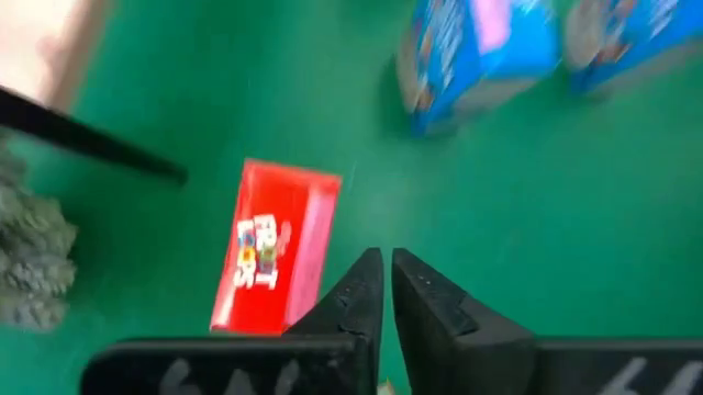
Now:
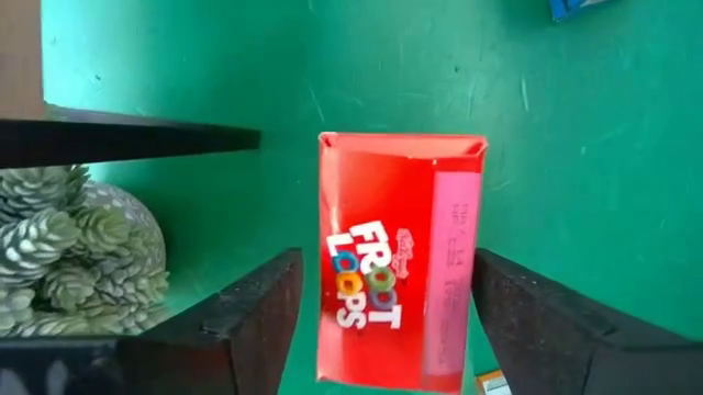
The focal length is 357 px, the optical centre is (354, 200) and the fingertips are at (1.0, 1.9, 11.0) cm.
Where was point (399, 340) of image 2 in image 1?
[272, 298]
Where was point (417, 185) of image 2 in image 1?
[298, 197]
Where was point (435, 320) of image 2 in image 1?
[297, 285]
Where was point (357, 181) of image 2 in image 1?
[263, 189]
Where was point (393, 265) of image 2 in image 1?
[276, 244]
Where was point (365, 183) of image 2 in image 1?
[268, 191]
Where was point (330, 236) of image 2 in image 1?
[240, 221]
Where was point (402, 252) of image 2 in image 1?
[283, 237]
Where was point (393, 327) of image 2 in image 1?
[270, 288]
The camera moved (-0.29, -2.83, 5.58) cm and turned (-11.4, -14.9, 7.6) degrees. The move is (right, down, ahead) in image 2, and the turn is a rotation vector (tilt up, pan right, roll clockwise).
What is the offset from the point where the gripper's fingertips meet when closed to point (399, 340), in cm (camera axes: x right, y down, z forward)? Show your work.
Match in image 1: (272, 298)
Lens distortion: small
Without the rotation = (272, 298) rotated by (11.4, 14.9, -7.6) degrees = (376, 227)
Parallax in y = 227 - 340 = -113 px
Pixels from centre = 227 - 200 = 27 px
Depth = (focal length · move down - pixels from centre · move ahead) / parallax = (357 · (-2.83) - 27 · 5.58) / (-113) = (-1010.31 - 150.66) / (-113) = -1160.97 / (-113) = 10.3 cm
Right of the camera = (x - centre x) · depth / focal length = (399 - 354) · 10.3 / 357 = 1.3 cm
Down from the camera = (y - centre y) · depth / focal length = (340 - 200) · 10.3 / 357 = 4.0 cm
From the fingertips = (right, down, depth) - fingertips = (1.3, 4.0, 10.3) - (1.0, 1.9, 11.0) = (0.3, 2.1, -0.7) cm
Between the fingers? no
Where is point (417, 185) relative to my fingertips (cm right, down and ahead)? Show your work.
Match in image 1: (298, 197)
Lens distortion: small
Without the rotation = (298, 197) rotated by (11.4, 14.9, -7.6) degrees = (387, 126)
Parallax in y = 126 - 185 = -59 px
Pixels from centre = 126 - 200 = -74 px
Depth = (focal length · move down - pixels from centre · move ahead) / parallax = (357 · (-2.83) - (-74) · 5.58) / (-59) = (-1010.31 - (-412.92)) / (-59) = -597.39 / (-59) = 10.1 cm
Right of the camera = (x - centre x) · depth / focal length = (417 - 354) · 10.1 / 357 = 1.8 cm
Down from the camera = (y - centre y) · depth / focal length = (185 - 200) · 10.1 / 357 = -0.4 cm
From the fingertips = (right, down, depth) - fingertips = (1.8, -0.4, 10.1) - (1.0, 1.9, 11.0) = (0.8, -2.3, -0.9) cm
Between the fingers? no
